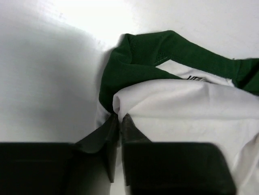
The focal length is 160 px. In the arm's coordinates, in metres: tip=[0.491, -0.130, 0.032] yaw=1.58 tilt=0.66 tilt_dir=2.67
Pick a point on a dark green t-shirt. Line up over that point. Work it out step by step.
Dark green t-shirt: pixel (137, 60)
Going straight down, the gripper lands at: (116, 111)
Gap right in the image ≈ 0.018 m
Gap up in the image ≈ 0.051 m
Image right, in the arm's axes = (cos(yaw), sin(yaw)) = (cos(1.58), sin(1.58)) = (-0.009, 1.000)
Image up, in the arm's axes = (-sin(yaw), cos(yaw)) = (-1.000, -0.009)
Move = gap right × image right + gap up × image up = 0.018 × (-0.009, 1.000) + 0.051 × (-1.000, -0.009) = (-0.051, 0.018) m
New position = tip + move = (0.491, -0.130) + (-0.051, 0.018) = (0.440, -0.112) m
Length of the move = √((-0.051)² + 0.018²) = 0.054 m
Lined up to begin with (within 0.02 m)? 0.054 ≥ 0.02, so no
